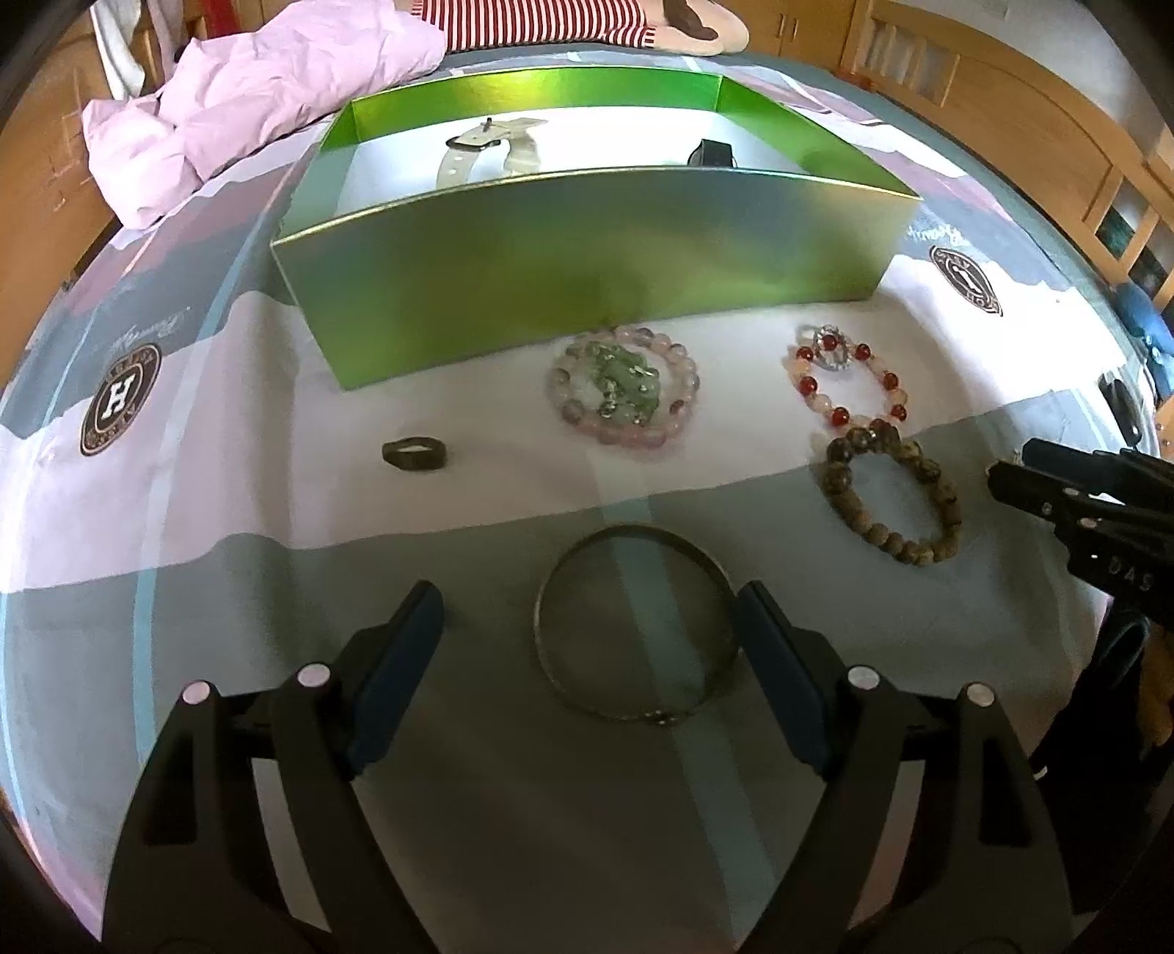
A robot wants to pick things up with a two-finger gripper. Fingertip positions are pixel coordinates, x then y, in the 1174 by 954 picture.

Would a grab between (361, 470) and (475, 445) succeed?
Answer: Yes

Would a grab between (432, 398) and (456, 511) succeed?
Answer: No

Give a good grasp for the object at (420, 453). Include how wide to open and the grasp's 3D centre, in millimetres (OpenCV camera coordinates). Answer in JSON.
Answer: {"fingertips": [[415, 422], [419, 495]], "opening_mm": 29, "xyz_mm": [-57, -3, 143]}

